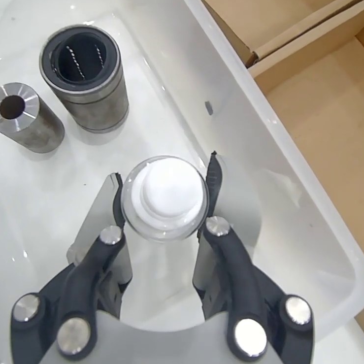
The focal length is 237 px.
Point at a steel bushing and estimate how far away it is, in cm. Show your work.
Position in the image: (23, 120)
Opposite edges: (12, 140), (39, 96)
Size in pixels = √((39 - 12)² + (140 - 96)²) = 52 px
Actual size ≈ 3.6 cm
Depth = focal length · actual size / size in pixels = 237 · 3.6 / 52 = 16.4 cm
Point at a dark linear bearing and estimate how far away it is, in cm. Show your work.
Position in the image: (88, 81)
Opposite edges: (49, 86), (123, 72)
Size in pixels = √((123 - 49)² + (86 - 72)²) = 75 px
Actual size ≈ 4.6 cm
Depth = focal length · actual size / size in pixels = 237 · 4.6 / 75 = 14.5 cm
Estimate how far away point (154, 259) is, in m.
0.20
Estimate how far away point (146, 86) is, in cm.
22.6
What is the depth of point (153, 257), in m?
0.20
